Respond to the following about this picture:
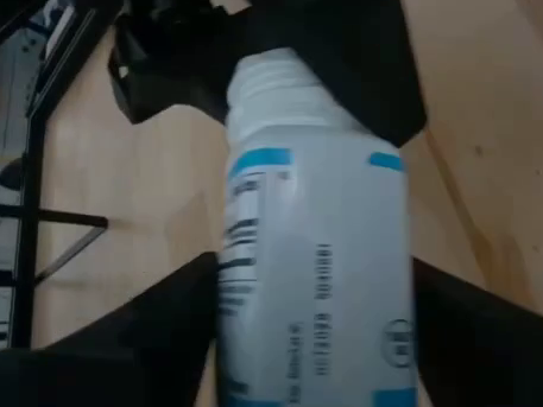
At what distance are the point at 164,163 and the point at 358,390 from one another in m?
0.25

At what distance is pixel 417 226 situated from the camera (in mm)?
149

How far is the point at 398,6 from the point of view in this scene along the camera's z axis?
8.8 centimetres

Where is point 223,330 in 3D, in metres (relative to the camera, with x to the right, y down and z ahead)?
(-0.009, 0.025, 0.076)

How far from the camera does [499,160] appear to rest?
5.22 inches

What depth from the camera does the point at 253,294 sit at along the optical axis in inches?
2.85

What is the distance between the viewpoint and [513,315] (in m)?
0.07

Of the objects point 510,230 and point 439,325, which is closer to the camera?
point 439,325

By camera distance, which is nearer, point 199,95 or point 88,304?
point 199,95

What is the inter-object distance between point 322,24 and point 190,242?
0.19 meters

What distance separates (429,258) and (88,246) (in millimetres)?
331

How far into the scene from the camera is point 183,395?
0.256ft

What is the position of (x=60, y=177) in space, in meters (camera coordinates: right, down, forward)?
(-0.264, -0.033, 0.475)

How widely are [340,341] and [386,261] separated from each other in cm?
1.8

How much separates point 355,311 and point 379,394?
0.049ft

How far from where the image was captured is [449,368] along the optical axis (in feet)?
0.25

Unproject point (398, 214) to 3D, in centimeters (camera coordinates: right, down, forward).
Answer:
(2.6, 0.2, 7.8)

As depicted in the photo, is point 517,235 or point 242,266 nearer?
point 242,266

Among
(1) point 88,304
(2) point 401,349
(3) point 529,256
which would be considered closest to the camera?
(2) point 401,349

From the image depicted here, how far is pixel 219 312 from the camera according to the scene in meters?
0.08

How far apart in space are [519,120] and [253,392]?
12.4 centimetres

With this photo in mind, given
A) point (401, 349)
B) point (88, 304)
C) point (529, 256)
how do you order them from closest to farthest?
point (401, 349) < point (529, 256) < point (88, 304)

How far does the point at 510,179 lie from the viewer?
129 mm
